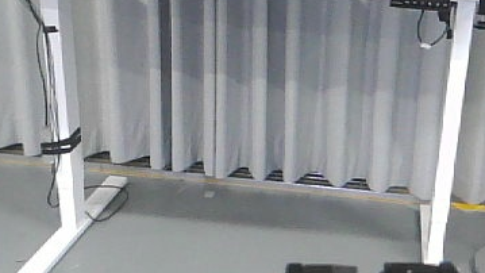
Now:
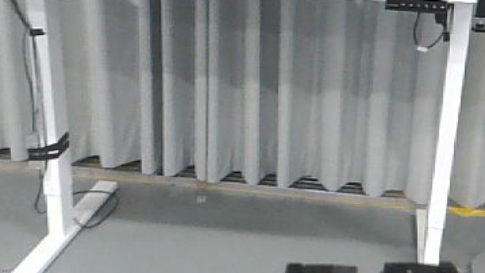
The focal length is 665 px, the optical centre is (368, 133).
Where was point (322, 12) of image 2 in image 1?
[328, 10]
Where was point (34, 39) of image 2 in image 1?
[47, 36]
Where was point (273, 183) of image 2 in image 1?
[280, 178]
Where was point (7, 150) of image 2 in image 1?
[20, 145]
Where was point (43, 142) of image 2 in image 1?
[56, 137]
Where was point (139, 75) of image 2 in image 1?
[149, 72]
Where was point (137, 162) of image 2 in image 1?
[146, 158]
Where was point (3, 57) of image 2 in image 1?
[16, 55]
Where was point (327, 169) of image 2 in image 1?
[333, 165]
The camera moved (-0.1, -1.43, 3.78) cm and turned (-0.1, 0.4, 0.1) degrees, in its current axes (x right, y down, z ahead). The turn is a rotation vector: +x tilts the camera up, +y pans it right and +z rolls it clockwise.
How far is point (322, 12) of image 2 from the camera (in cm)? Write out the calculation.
Match in image 1: (328, 10)
Lens distortion: small
Corrected for the turn = (328, 10) rotated by (0.1, -0.4, -0.1) degrees = (323, 9)
Parallax in y = 9 - 12 = -3 px, too small to triangulate
Depth ≈ 208.6 cm
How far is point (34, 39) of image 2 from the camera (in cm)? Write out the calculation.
Match in image 1: (47, 36)
Lens distortion: small
Corrected for the turn = (47, 36) rotated by (0.1, -0.4, -0.1) degrees = (41, 35)
Parallax in x = 41 - 34 = 7 px, too small to triangulate
Depth ≈ 165.6 cm
